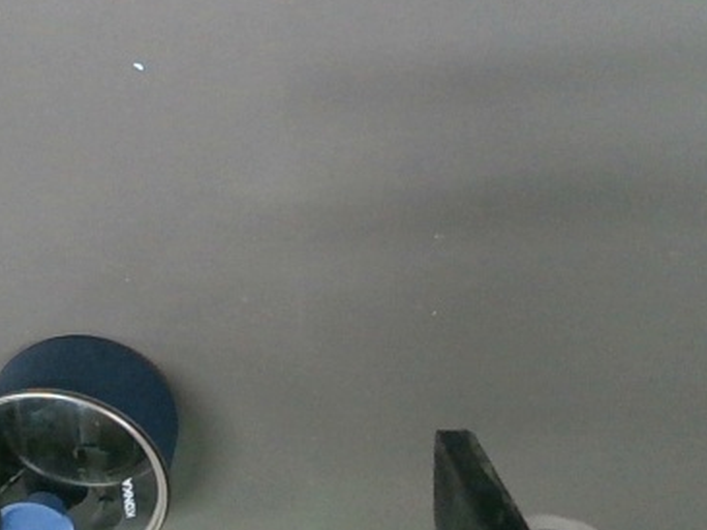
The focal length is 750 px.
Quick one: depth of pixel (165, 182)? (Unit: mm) 540
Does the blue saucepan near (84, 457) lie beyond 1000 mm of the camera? no
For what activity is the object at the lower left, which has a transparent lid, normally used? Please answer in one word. Cooking
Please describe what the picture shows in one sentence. The picture shows a dark blue pot with a metal-rimmed glass lid and a blue knob at the lower left of a plain grey surface, with a dark gripper finger visible at the bottom edge.
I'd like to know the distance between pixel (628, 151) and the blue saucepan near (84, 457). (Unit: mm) 457
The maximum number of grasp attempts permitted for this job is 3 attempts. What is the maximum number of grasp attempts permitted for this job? 3 attempts
